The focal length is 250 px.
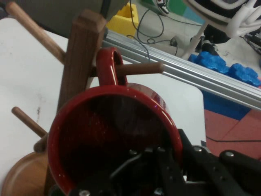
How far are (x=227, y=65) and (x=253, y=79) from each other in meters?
1.259

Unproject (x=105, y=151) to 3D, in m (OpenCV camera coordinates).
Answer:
(-0.021, 0.046, 0.209)

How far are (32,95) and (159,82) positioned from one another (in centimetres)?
34.0

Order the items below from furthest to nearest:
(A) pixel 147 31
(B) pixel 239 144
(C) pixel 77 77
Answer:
(A) pixel 147 31 > (B) pixel 239 144 > (C) pixel 77 77

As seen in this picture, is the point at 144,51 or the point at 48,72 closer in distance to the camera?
the point at 48,72

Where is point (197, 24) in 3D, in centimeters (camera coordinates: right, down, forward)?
(69.8, -77.3, 261.5)

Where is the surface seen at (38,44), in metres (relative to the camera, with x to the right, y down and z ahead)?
(-0.245, -0.143, 0.659)

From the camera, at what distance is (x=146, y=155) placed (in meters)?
0.143

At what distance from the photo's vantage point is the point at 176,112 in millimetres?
629

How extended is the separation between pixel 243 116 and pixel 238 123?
0.149 ft

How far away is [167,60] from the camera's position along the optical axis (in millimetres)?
877

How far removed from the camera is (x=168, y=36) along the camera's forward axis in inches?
87.53

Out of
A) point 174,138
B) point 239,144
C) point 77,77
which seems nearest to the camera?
point 174,138

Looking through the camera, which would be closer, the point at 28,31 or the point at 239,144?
the point at 28,31

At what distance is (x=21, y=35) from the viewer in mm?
663

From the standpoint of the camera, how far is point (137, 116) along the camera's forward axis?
0.204 meters

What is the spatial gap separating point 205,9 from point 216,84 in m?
0.589

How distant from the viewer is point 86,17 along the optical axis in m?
0.177

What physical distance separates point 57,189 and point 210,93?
2.696 feet

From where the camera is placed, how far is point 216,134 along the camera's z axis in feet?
3.848

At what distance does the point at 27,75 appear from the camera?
56.9 cm

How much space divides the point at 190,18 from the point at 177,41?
2.014 feet

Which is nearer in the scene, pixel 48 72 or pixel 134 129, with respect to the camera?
pixel 134 129
